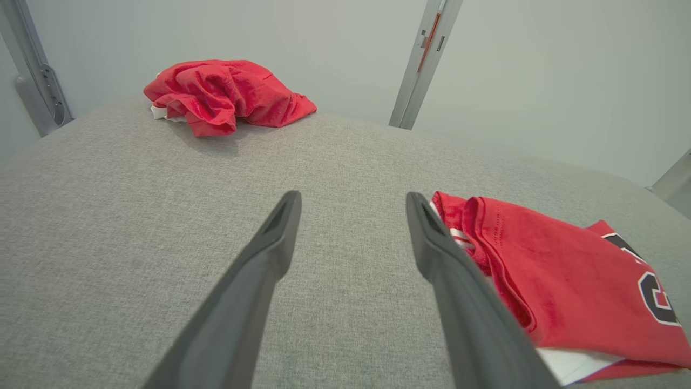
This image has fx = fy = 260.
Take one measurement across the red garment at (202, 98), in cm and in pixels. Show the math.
Physical size: about 16.9 cm
Edge pixels: (153, 102), (290, 91)
Apparent size = sqrt((290 - 153)^2 + (102 - 91)^2) = 137 px
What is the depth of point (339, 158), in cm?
33.3
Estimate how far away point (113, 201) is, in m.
0.223
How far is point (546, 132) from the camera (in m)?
0.793
